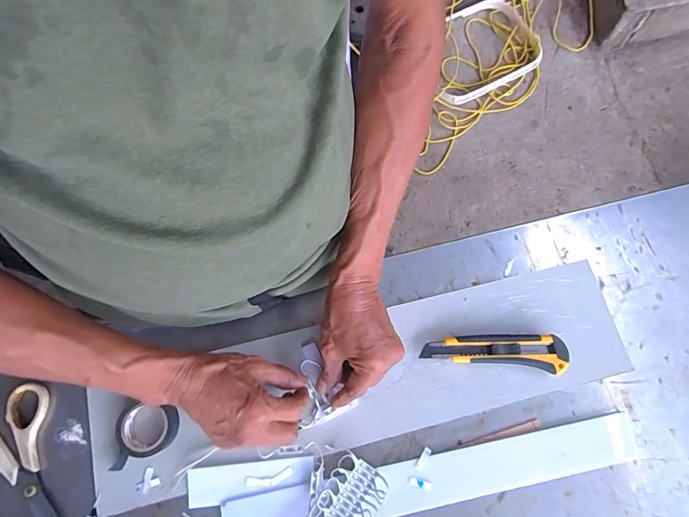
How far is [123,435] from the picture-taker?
1.374 ft

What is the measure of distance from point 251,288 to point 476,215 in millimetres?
1146

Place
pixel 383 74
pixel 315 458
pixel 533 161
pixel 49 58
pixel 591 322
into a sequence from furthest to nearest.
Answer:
pixel 533 161
pixel 591 322
pixel 315 458
pixel 383 74
pixel 49 58

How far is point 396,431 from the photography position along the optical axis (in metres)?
0.446

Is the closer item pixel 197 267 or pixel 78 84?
pixel 78 84

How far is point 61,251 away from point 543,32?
5.789 feet

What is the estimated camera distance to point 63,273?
0.313m

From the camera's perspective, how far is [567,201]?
133.9cm

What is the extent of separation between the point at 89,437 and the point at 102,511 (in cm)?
7.6

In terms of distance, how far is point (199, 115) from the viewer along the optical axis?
22.7 cm

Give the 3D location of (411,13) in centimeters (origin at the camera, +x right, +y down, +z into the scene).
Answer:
(5.1, -18.6, 30.3)

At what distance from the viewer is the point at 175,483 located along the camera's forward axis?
1.384 ft

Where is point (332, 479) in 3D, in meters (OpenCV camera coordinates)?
(-0.012, 0.231, 0.417)

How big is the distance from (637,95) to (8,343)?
189.6 cm

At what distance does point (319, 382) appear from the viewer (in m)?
0.435

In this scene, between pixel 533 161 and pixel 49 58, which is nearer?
pixel 49 58

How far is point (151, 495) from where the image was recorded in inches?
16.54

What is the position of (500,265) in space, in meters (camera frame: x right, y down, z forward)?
(0.193, 0.008, 0.497)

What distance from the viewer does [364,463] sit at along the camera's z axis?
16.73 inches

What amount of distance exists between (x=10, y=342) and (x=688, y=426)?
0.670 meters

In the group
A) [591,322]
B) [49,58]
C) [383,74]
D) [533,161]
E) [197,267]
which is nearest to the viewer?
[49,58]

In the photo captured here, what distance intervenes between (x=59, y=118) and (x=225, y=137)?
8.5cm

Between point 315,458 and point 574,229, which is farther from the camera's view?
point 574,229
